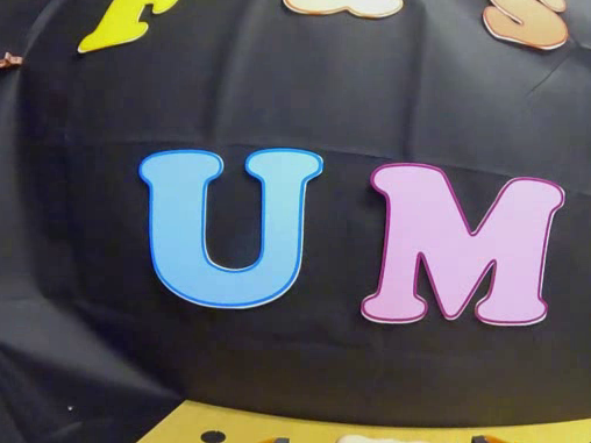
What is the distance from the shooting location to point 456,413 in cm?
62.9

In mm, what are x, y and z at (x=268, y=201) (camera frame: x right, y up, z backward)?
(-50, 41, -672)

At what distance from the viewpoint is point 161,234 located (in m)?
0.71

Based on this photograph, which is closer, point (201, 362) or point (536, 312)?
point (536, 312)

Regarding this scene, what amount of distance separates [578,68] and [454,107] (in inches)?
13.90

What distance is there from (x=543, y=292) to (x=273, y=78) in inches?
28.22

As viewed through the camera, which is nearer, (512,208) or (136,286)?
(512,208)

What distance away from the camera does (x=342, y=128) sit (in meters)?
0.67

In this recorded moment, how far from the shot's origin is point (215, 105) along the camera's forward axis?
717 millimetres

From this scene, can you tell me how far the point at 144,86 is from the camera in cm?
75.7

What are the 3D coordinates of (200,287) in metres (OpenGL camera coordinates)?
(-0.184, -0.135, -0.683)

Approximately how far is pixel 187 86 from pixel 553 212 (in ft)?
2.60

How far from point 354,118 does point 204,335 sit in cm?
55.9

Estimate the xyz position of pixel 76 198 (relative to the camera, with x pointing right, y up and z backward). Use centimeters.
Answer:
(-52.1, 8.1, -76.9)

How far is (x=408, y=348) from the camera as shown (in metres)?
0.64

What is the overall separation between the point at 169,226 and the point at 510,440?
2.863ft

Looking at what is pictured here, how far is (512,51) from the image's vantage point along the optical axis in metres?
0.62

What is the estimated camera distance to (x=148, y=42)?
0.78m

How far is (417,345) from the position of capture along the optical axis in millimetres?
633

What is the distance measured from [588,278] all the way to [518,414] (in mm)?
378
